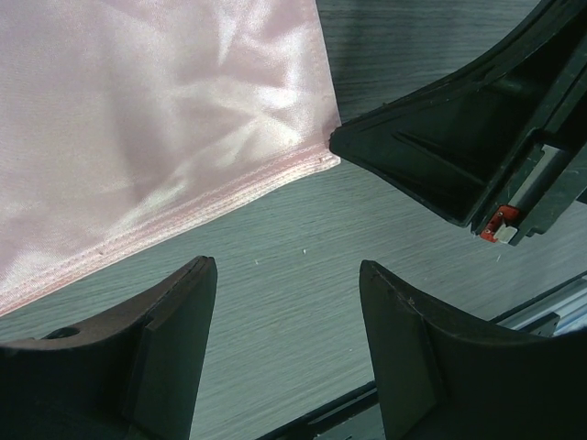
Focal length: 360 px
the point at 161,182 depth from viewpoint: 17.3 centimetres
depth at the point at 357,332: 30.8 centimetres
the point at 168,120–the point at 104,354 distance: 12.5 centimetres
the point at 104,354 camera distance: 6.2 centimetres
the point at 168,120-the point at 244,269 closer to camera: The point at 168,120
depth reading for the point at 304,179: 21.7 centimetres
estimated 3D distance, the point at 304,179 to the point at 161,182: 8.3 centimetres
